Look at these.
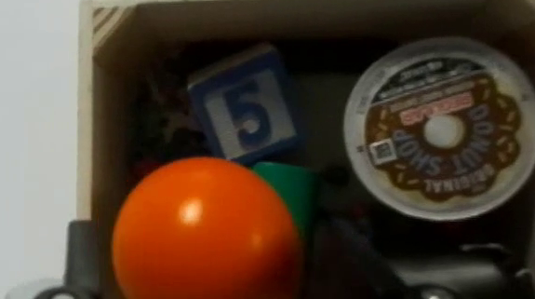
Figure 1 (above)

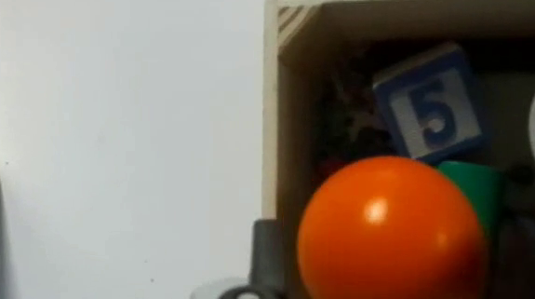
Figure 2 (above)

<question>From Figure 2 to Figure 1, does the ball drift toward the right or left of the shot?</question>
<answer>Left</answer>
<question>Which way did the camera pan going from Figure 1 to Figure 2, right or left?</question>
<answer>Left</answer>
